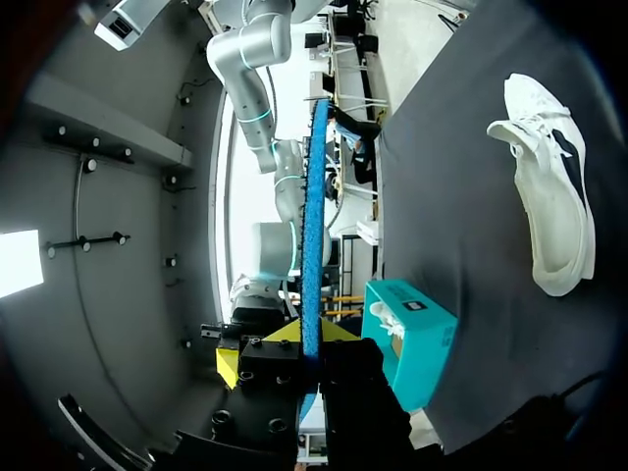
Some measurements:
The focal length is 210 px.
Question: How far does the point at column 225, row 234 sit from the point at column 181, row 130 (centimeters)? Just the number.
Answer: 199.8

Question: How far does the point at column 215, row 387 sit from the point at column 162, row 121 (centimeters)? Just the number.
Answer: 460.4

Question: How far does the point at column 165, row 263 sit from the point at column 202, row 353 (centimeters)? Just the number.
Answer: 182.0

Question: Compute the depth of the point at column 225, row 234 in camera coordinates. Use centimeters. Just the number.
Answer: 326.8

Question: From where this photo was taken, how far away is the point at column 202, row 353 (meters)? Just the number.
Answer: 3.043

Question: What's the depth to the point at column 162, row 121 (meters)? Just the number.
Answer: 2.082

